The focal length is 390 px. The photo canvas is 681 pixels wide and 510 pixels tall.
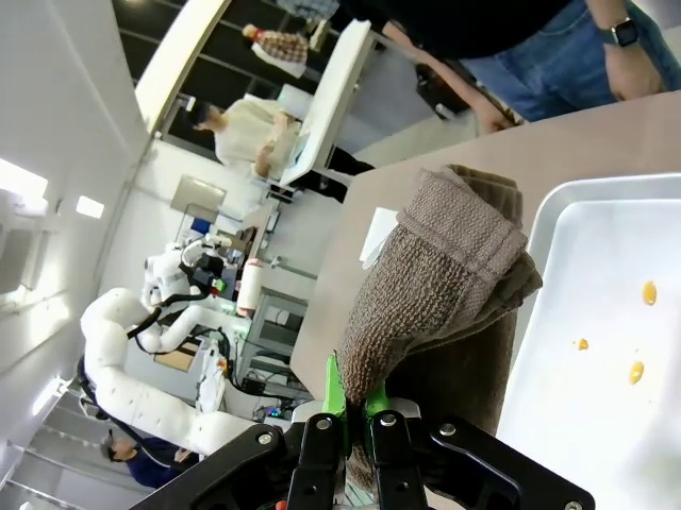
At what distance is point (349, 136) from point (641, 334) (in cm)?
405.9

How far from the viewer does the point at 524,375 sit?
398 millimetres

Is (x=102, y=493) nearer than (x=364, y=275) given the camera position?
No

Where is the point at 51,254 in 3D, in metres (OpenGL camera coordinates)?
(-2.626, 0.074, -2.869)

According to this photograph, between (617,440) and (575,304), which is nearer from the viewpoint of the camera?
(617,440)

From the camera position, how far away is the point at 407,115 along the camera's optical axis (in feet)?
10.24

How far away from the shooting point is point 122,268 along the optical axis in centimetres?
501.4

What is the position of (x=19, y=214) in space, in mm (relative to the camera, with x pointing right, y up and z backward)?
(-2278, 345, -2086)

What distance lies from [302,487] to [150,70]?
19.196ft

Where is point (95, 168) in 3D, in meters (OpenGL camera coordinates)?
(-2.509, 0.965, -3.372)

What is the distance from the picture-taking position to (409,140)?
9.722 feet

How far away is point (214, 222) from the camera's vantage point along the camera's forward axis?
546.5 centimetres

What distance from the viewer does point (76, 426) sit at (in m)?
3.33

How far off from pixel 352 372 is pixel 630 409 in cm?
31.7

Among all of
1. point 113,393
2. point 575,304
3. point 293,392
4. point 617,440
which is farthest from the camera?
point 293,392

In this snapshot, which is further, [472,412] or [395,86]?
[395,86]

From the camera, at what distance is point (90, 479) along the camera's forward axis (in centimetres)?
283.4

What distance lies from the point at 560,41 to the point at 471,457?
1.900 feet

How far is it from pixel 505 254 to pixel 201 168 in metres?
5.78

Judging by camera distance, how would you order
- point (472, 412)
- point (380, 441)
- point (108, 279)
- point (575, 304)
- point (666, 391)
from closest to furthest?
1. point (380, 441)
2. point (472, 412)
3. point (666, 391)
4. point (575, 304)
5. point (108, 279)

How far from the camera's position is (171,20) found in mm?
4435

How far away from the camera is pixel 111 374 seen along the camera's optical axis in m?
0.79

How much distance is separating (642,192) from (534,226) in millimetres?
142
